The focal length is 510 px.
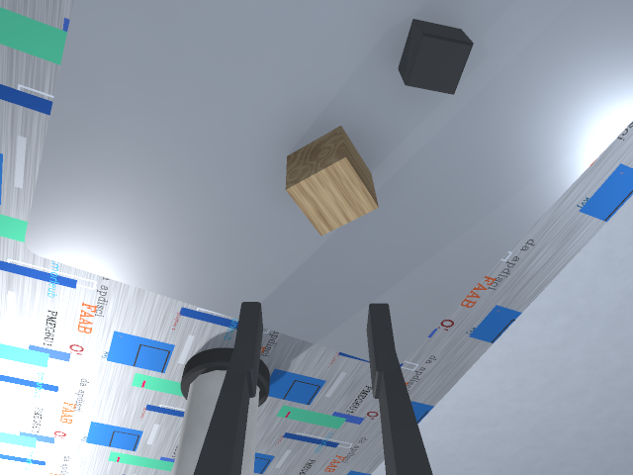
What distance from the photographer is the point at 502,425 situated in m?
2.122

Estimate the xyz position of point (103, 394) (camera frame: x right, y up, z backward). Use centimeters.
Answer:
(-23.0, -16.9, -54.6)

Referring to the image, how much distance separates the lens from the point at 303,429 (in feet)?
1.962

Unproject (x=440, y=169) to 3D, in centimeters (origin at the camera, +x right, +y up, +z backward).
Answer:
(9.4, 5.1, -38.5)

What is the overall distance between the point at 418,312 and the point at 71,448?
0.452 m

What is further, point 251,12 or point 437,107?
point 437,107

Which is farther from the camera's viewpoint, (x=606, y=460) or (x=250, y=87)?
(x=606, y=460)

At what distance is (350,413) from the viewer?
0.579m

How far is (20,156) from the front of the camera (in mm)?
369

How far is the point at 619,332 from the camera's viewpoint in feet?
5.837

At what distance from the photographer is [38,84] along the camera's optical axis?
13.26 inches

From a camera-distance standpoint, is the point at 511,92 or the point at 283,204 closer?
the point at 511,92

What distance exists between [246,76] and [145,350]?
0.302m

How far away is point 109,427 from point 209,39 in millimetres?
468

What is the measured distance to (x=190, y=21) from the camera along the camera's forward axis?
315mm

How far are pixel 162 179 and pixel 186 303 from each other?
132 millimetres

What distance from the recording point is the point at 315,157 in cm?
34.7
